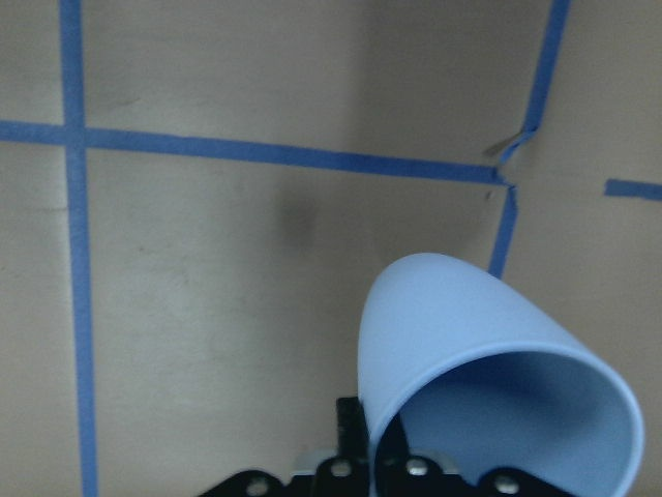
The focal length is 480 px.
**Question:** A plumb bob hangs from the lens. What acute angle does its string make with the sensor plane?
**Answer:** 69°

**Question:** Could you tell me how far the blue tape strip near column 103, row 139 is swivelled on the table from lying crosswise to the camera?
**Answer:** 6°

